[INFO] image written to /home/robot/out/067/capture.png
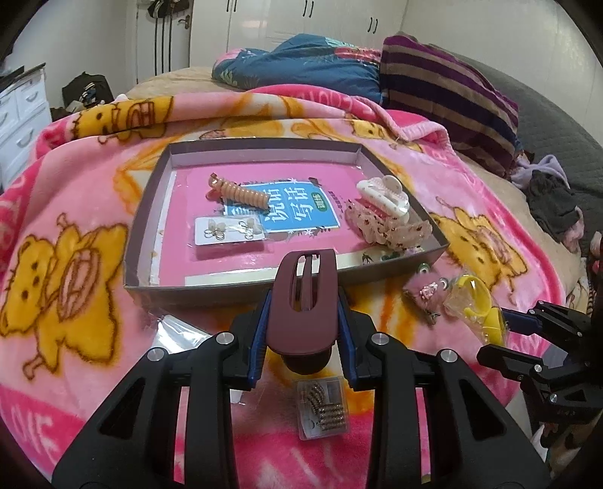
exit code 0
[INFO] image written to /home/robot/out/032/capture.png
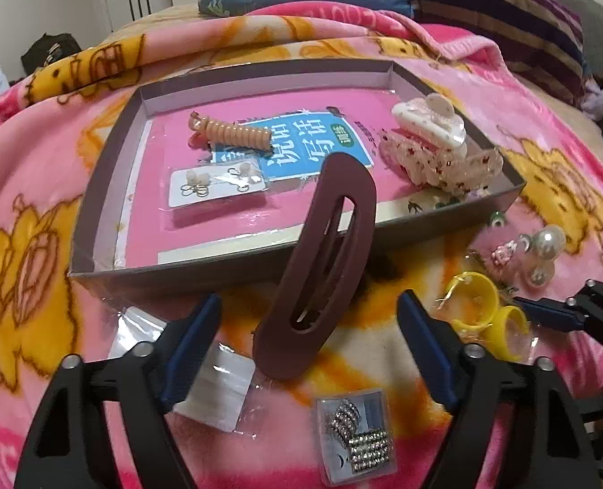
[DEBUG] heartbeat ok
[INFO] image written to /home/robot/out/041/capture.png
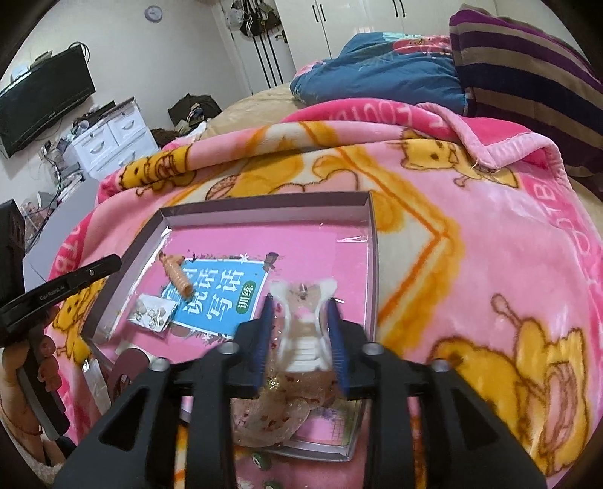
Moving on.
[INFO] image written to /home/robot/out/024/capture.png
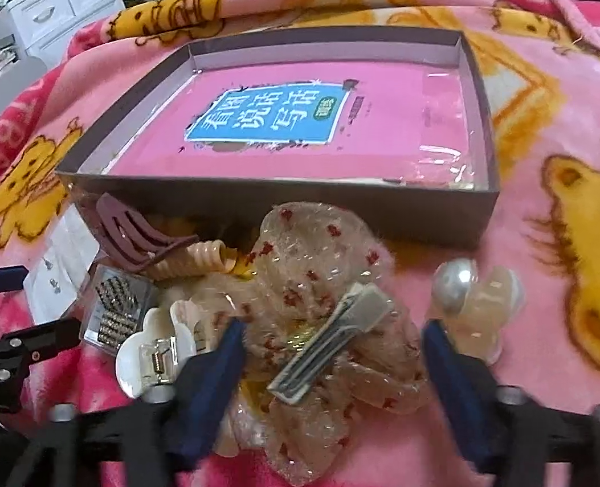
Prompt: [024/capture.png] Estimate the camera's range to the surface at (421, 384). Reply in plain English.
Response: Looks like 4.1 inches.

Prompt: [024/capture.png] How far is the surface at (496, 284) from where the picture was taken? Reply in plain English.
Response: That's 4.3 inches.

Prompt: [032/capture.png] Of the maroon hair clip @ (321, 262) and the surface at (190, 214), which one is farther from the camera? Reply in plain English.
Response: I think the surface at (190, 214).

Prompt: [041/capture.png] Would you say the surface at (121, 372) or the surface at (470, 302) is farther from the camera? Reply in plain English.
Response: The surface at (470, 302) is deeper.

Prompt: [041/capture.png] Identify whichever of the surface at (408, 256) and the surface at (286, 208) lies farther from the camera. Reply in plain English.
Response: I'd go with the surface at (286, 208).

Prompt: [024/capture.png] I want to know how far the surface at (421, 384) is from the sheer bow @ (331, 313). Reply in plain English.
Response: roughly 1.6 inches

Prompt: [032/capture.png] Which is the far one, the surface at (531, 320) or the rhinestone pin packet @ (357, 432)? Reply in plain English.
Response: The surface at (531, 320) sits farther back.

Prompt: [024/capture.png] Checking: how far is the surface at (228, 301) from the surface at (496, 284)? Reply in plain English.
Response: roughly 3.7 inches

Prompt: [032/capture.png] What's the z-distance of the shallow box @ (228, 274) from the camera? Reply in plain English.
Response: Roughly 5.1 inches.

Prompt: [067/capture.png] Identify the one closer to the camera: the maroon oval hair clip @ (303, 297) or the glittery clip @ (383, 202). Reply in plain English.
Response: The maroon oval hair clip is the nearer one.

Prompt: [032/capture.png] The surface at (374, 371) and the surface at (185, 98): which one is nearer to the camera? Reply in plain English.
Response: Looks like the surface at (374, 371).

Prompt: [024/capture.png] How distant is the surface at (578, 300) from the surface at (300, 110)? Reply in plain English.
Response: Somewhere around 9.1 inches.

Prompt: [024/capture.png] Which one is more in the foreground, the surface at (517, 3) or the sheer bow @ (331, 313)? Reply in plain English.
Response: That would be the sheer bow @ (331, 313).

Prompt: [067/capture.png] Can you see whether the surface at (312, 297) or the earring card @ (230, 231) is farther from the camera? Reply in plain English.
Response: The earring card @ (230, 231) is the farther one.

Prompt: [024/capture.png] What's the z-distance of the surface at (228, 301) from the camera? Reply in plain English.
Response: The depth is 4.6 inches.

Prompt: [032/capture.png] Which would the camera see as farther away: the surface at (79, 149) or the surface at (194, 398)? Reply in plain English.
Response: The more distant is the surface at (79, 149).

